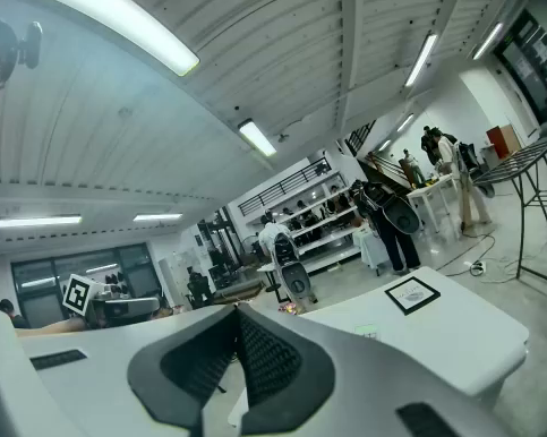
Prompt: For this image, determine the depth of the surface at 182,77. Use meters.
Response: That's 1.22 m.

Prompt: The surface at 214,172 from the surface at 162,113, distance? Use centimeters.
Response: Close to 191 cm.

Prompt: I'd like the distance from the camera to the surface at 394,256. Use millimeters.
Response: Estimated at 2034 mm.

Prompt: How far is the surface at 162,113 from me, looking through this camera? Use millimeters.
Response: 1458 mm, roughly.

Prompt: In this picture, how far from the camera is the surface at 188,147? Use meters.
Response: 2.25 m or so.

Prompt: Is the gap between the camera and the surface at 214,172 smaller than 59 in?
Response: nope

